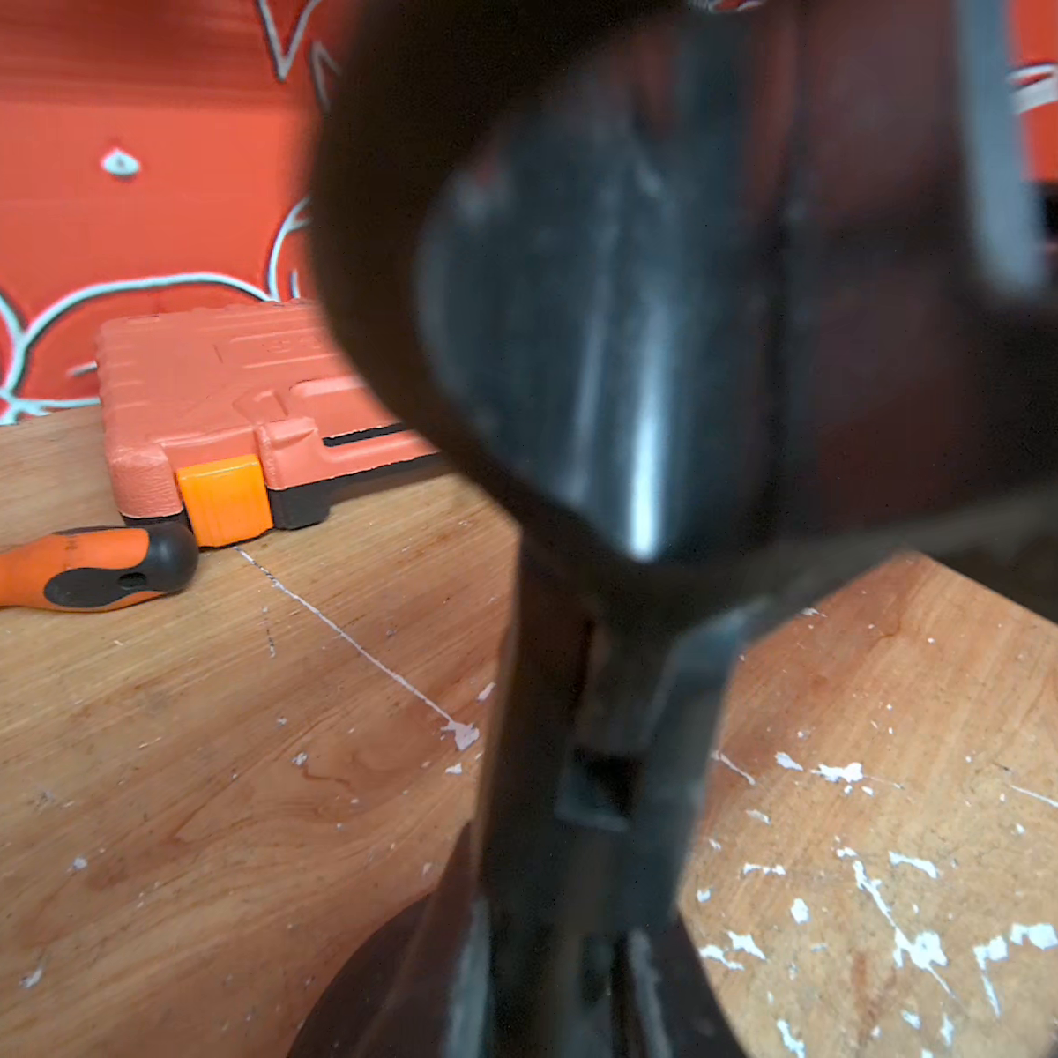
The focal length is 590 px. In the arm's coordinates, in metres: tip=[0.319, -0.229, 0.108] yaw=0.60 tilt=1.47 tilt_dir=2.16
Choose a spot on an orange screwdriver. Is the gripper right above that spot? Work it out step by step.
Orange screwdriver: pixel (101, 567)
Spot straight below the gripper: below the picture
Gap right in the picture ~ -0.181 m
Gap up in the picture ~ 0.142 m
Picture right, in the arm's axes = (cos(yaw), sin(yaw)) = (cos(0.60), sin(0.60)) = (0.825, 0.565)
Picture up, in the arm's axes = (-sin(yaw), cos(yaw)) = (-0.565, 0.825)
Move = gap right * picture right + gap up * picture up = -0.181 * (0.825, 0.565) + 0.142 * (-0.565, 0.825) = (-0.230, 0.015) m
Target = tip + move = (0.319, -0.229) + (-0.230, 0.015) = (0.089, -0.214) m
Distance to move = sqrt((-0.230)**2 + 0.015**2) = 0.230 m
Lined up (within 0.02 m)? 0.230 >= 0.02, so no
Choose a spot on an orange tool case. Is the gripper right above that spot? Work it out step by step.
Orange tool case: pixel (249, 428)
Spot straight below the gripper: below the picture
Gap right in the picture ~ -0.141 m
Gap up in the picture ~ 0.207 m
Picture right, in the arm's axes = (cos(yaw), sin(yaw)) = (cos(0.60), sin(0.60)) = (0.825, 0.565)
Picture up, in the arm's axes = (-sin(yaw), cos(yaw)) = (-0.565, 0.825)
Move = gap right * picture right + gap up * picture up = -0.141 * (0.825, 0.565) + 0.207 * (-0.565, 0.825) = (-0.233, 0.091) m
Target = tip + move = (0.319, -0.229) + (-0.233, 0.091) = (0.086, -0.138) m
Distance to move = sqrt((-0.233)**2 + 0.091**2) = 0.250 m
Lined up (within 0.02 m)? 0.250 >= 0.02, so no
